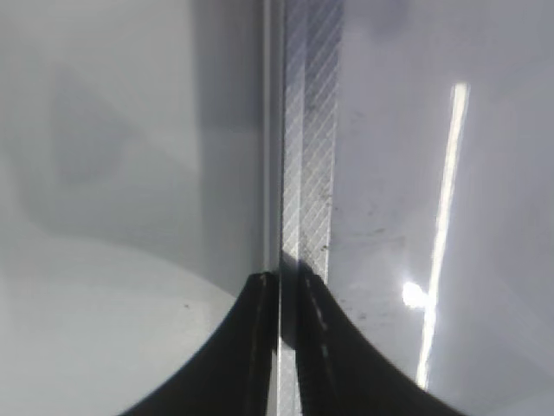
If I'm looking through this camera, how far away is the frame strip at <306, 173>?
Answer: 11.2 centimeters
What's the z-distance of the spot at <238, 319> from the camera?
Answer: 9.1 centimeters
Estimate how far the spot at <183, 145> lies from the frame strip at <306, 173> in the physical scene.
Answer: 3.3 centimeters
